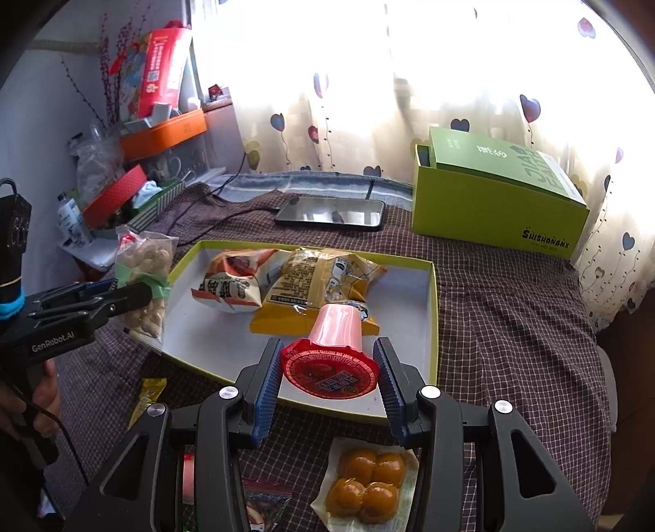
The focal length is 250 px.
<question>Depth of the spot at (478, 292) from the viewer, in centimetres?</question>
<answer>23.5cm.</answer>
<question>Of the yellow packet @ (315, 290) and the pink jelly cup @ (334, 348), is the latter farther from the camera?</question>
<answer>No.</answer>
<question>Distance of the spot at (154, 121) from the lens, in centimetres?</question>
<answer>44.4cm.</answer>
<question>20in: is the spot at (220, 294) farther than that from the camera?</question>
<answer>No.</answer>
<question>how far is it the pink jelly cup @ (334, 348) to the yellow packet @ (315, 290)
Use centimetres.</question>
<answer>9.9cm.</answer>
